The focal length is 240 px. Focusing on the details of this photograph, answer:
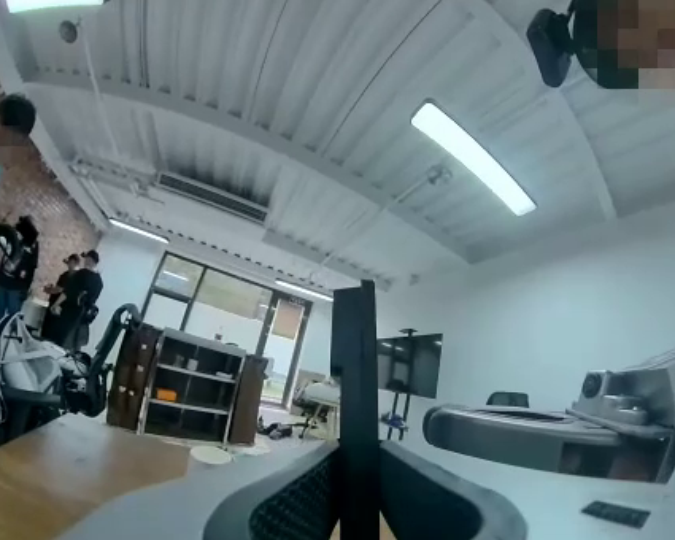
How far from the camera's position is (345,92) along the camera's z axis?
5.462ft

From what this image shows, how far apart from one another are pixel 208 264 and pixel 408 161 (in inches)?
175.85

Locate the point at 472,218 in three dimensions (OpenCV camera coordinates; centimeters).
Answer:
(144.9, -60.9, 238.9)

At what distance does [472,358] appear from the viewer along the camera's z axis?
2.282m

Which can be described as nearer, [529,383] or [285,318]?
[529,383]

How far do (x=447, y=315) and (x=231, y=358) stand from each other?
265.1 centimetres

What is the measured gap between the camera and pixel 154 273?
4.380 metres

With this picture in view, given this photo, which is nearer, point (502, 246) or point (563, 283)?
point (563, 283)

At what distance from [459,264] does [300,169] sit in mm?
2322

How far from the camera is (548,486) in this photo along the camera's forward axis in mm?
978

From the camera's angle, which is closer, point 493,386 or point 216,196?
point 493,386

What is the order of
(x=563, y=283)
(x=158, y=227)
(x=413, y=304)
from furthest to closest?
(x=158, y=227), (x=413, y=304), (x=563, y=283)

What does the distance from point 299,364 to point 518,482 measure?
4316mm

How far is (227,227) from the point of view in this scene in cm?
327.4

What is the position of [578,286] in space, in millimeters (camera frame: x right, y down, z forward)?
(2183, 56, 1560)

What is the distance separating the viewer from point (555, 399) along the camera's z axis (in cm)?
134.6

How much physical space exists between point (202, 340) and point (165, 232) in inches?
150.50

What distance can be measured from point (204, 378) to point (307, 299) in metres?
3.239

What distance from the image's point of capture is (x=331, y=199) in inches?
110.61

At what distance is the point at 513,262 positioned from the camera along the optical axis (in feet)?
7.584

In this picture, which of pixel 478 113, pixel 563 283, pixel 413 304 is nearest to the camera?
pixel 478 113

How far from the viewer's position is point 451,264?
10.615ft

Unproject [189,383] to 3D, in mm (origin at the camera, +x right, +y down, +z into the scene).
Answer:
(-1497, 1059, 2042)
